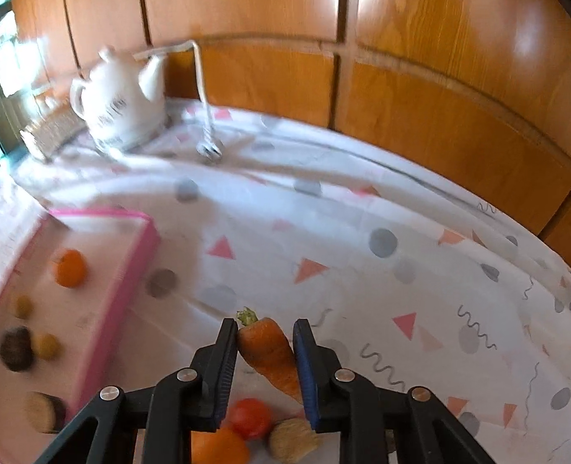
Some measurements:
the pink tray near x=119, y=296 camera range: 17.5 centimeters
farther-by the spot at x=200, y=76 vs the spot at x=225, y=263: 4.8 centimeters
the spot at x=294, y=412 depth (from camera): 15.3 centimeters
